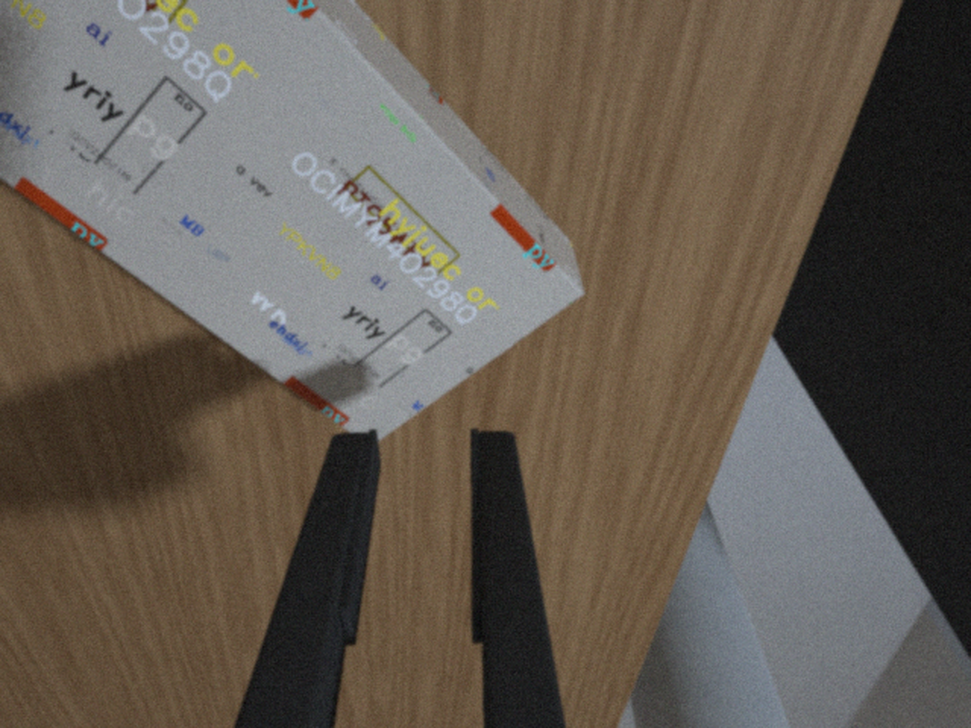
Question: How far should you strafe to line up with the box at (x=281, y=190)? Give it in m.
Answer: 0.031 m to the left.

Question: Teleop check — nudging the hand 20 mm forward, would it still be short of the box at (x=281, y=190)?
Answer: Yep.

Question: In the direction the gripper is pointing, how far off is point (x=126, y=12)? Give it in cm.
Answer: 4.3 cm.

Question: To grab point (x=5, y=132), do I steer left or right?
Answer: Left.

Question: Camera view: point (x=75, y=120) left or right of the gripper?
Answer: Left.

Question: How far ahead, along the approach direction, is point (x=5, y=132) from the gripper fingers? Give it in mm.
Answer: 43 mm.

